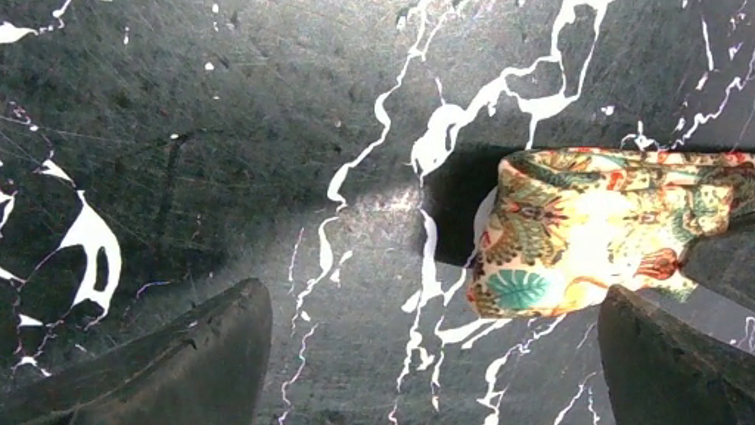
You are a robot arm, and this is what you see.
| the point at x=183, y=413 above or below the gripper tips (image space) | below |
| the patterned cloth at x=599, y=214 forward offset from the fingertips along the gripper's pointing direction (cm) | 2.3 |
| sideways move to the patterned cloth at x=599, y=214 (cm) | 4.2 to the right |
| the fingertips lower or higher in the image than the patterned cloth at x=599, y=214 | lower |
